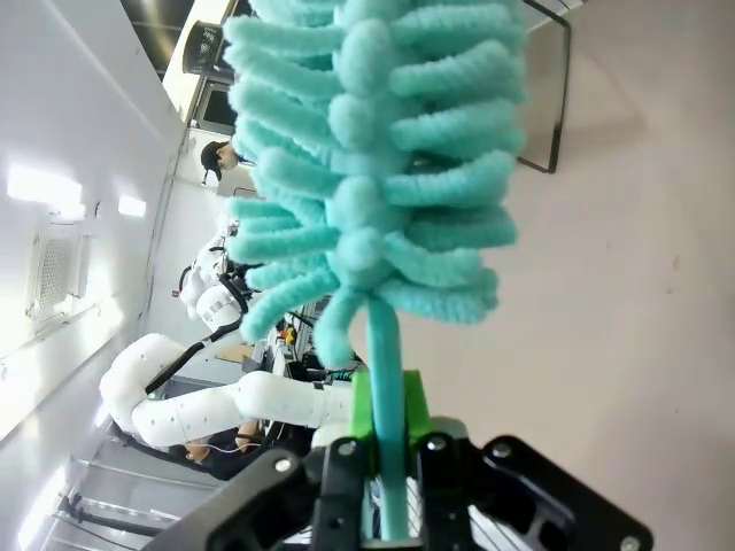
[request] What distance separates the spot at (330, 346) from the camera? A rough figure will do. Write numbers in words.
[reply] Eleven centimetres
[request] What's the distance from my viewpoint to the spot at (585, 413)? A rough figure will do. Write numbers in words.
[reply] Thirty-one centimetres
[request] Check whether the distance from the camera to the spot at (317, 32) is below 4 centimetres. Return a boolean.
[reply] False
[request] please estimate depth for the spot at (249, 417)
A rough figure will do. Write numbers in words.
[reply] Ninety-one centimetres
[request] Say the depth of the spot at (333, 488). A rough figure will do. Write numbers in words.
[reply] Ten centimetres
